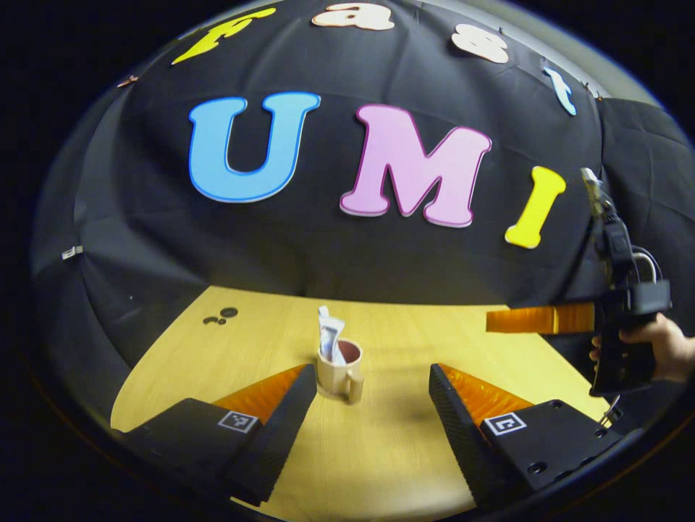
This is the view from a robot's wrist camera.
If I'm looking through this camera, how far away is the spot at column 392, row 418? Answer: around 12.6 inches
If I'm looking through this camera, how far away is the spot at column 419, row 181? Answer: around 19.7 inches
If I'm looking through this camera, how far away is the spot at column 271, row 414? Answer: around 3.2 inches
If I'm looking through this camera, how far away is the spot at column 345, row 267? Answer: around 24.7 inches
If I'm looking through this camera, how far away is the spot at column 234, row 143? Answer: around 17.1 inches
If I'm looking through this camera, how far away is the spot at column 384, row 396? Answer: around 14.7 inches
